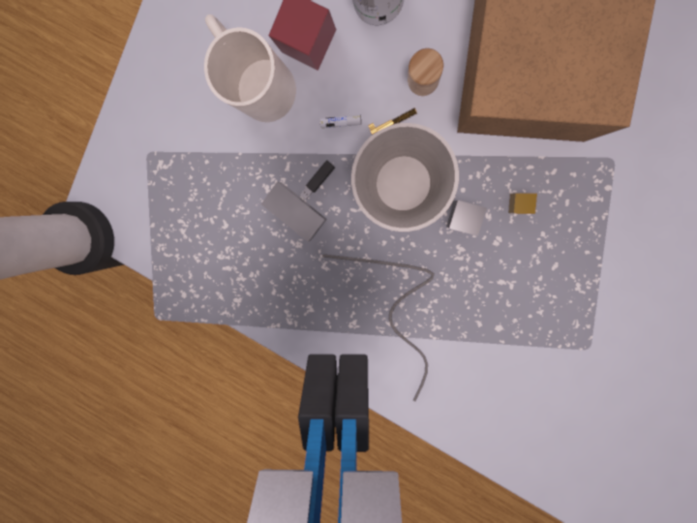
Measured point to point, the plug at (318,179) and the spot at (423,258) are 14.6 centimetres apart.
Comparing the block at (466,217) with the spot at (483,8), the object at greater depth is the block at (466,217).
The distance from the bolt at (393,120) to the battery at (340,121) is 5.7 centimetres.
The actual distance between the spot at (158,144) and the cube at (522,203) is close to 41.2 centimetres.
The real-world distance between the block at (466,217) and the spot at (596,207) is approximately 14.0 centimetres.
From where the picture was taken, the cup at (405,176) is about 41.6 centimetres away.
